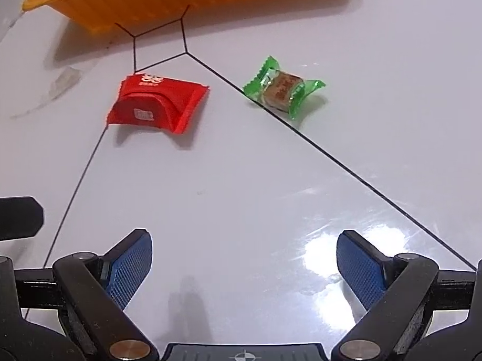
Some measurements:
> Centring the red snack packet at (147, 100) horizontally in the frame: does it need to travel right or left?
Right
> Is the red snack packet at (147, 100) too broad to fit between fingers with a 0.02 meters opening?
Yes
